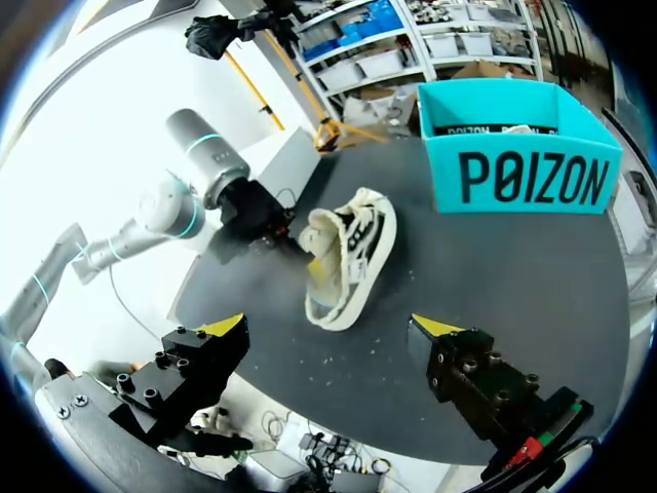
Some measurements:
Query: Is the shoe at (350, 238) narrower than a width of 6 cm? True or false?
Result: false
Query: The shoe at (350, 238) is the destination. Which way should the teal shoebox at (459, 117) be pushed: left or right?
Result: left
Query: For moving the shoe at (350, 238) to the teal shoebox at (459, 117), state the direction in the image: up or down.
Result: up
